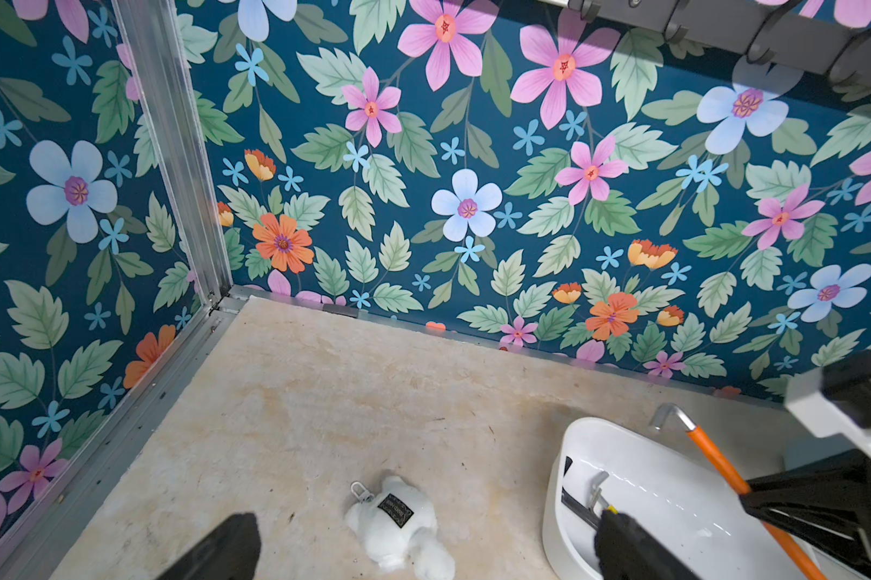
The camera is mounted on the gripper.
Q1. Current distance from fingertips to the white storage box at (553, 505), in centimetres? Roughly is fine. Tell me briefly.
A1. 29 cm, roughly.

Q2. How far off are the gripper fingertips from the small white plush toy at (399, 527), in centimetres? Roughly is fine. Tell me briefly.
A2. The small white plush toy at (399, 527) is 25 cm away.

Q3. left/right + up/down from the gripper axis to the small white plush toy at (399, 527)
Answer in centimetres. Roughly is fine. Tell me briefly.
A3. You'd move 3 cm to the left and 20 cm down.

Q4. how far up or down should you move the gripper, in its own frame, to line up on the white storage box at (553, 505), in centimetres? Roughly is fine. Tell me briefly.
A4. Shift 20 cm down.

